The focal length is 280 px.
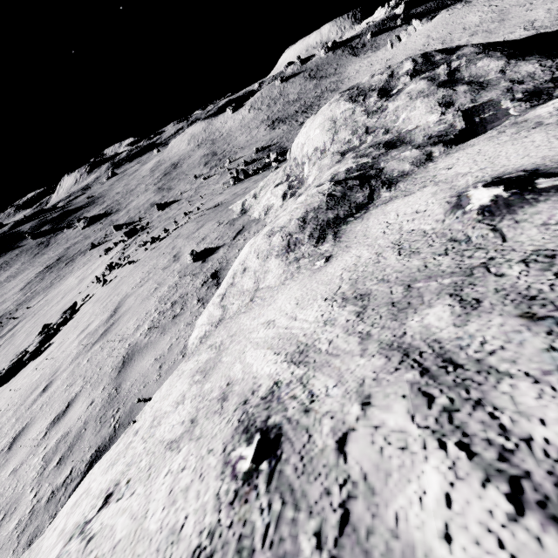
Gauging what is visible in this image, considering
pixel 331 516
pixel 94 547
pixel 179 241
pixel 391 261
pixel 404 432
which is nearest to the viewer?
pixel 331 516

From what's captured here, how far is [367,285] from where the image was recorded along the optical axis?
212 cm

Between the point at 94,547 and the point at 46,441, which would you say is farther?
the point at 46,441

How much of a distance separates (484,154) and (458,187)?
822 millimetres

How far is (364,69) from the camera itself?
239ft

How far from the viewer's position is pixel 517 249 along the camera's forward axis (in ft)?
5.42

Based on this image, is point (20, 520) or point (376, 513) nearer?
point (376, 513)

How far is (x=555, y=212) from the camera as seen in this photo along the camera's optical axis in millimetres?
1695

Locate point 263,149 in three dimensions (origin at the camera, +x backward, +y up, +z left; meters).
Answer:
(-54.00, 25.06, 2.95)

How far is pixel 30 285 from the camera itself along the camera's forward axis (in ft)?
160

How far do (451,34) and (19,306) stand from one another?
85.0 m

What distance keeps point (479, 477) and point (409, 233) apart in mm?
1934

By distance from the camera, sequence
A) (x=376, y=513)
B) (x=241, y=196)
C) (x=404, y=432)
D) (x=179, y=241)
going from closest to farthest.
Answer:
1. (x=376, y=513)
2. (x=404, y=432)
3. (x=179, y=241)
4. (x=241, y=196)

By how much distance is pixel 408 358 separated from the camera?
136 centimetres

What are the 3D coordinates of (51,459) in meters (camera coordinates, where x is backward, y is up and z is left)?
(-3.36, -2.18, 2.74)

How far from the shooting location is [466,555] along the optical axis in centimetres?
73

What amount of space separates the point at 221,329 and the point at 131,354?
84.5 inches

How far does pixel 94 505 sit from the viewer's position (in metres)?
1.89

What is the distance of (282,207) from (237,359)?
4863 millimetres

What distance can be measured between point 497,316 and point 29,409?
727cm

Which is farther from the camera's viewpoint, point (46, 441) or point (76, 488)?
point (46, 441)

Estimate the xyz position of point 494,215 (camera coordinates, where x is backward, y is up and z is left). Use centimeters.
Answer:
(-193, 44, -149)

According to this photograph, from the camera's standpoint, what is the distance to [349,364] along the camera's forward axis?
1531 millimetres
